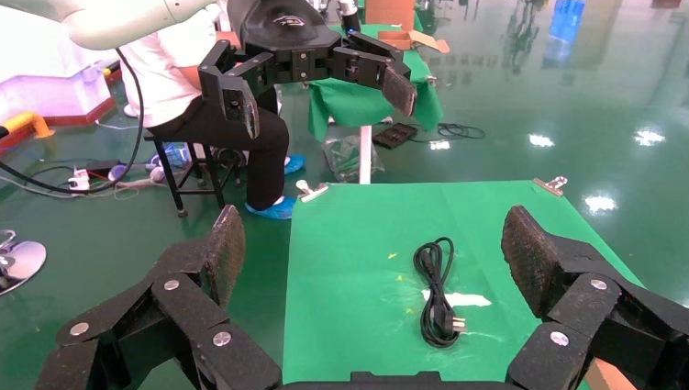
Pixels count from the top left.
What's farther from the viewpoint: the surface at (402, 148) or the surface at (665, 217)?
The surface at (402, 148).
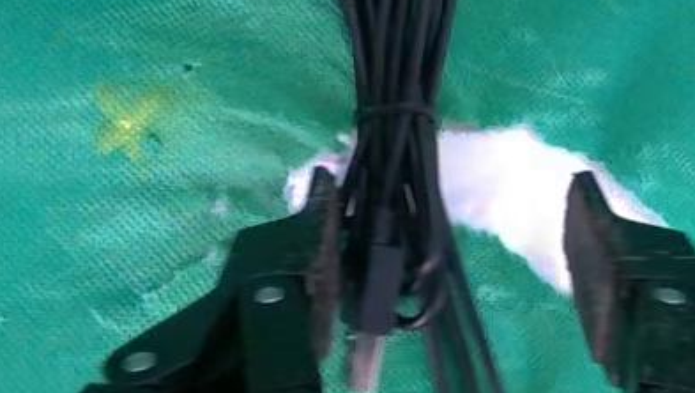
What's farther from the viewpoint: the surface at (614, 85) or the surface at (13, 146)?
The surface at (614, 85).
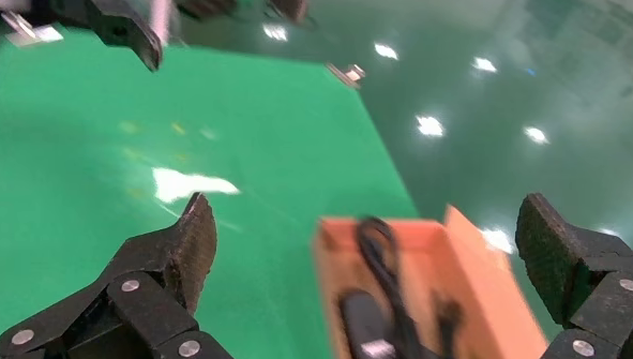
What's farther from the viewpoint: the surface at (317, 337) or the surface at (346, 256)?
The surface at (346, 256).
